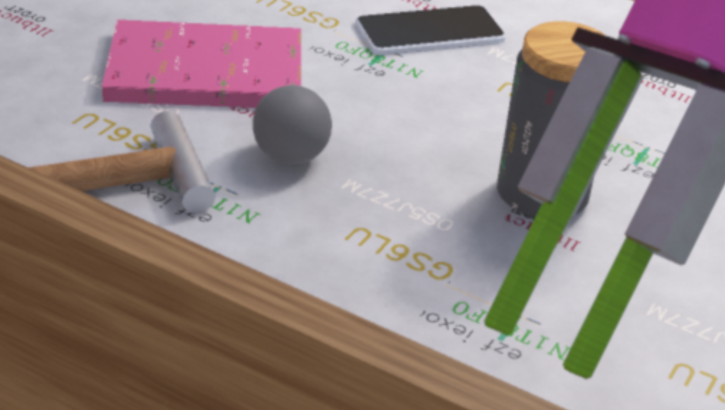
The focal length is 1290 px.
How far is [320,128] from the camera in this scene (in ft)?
3.492

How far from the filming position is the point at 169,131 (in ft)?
3.544

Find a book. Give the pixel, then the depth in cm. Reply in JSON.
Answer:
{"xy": [199, 64], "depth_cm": 118.7}

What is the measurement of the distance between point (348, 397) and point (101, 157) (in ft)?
1.989

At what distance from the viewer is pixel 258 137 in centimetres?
107.2

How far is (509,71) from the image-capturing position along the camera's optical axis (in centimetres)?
124.7

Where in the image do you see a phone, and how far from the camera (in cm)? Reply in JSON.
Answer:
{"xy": [429, 29], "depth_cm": 128.4}

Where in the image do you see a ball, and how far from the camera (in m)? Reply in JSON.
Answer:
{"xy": [292, 124], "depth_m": 1.054}

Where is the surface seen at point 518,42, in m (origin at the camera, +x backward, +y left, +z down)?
(-1.293, -0.157, -0.164)

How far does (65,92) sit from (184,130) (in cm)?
14.0

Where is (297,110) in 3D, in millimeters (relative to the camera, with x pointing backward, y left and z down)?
(-1056, 53, -77)

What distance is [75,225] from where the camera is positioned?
1.718 ft

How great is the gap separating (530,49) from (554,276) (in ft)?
0.584

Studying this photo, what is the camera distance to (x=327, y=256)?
1005 mm

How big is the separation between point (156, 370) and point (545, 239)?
0.605 ft

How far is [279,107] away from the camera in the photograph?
1.057 m

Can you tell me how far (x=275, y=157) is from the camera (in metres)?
1.075
